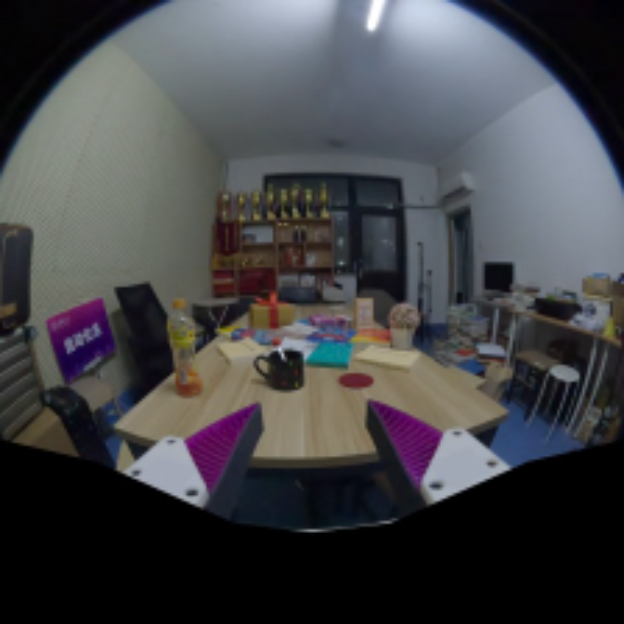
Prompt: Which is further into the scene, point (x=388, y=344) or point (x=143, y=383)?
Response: point (x=143, y=383)

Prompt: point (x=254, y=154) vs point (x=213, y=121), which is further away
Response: point (x=254, y=154)

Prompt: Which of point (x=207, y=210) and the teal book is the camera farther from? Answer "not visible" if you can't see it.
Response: point (x=207, y=210)

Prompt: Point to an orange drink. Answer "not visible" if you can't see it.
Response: (x=188, y=346)

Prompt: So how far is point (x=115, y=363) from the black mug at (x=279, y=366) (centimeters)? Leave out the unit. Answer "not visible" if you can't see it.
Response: 168.2

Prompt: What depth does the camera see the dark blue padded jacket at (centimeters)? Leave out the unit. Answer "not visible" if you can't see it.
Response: not visible

